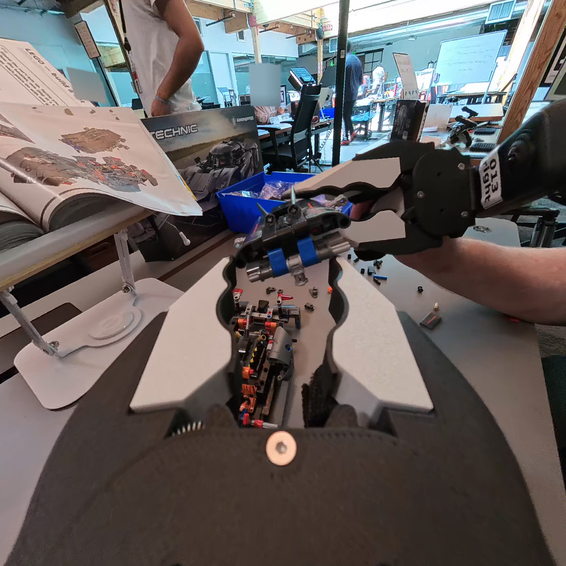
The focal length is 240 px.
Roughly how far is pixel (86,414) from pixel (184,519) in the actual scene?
1.5 inches.
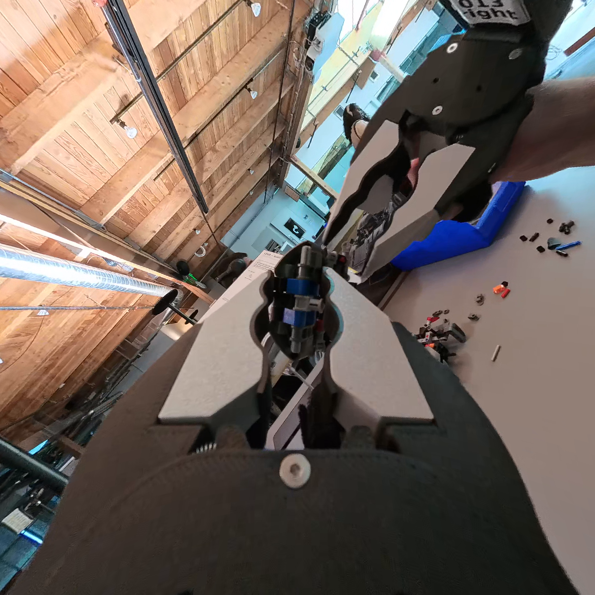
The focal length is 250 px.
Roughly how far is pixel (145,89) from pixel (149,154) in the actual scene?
46.1 inches.
